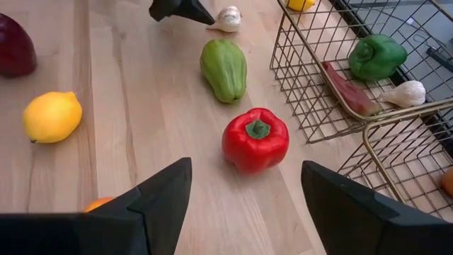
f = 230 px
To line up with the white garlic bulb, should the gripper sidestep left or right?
right
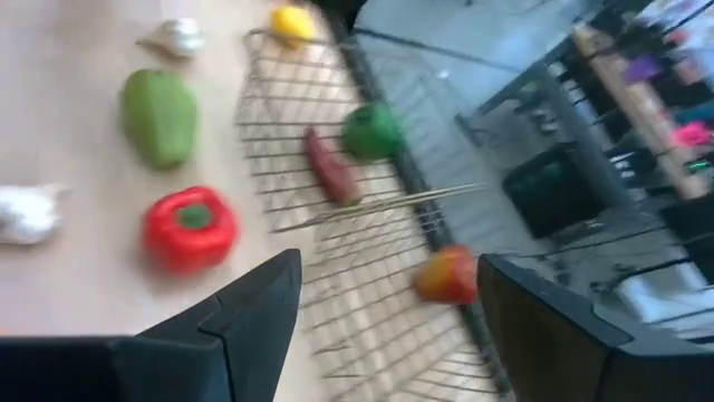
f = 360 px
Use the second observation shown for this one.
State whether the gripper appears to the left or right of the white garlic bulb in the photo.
right
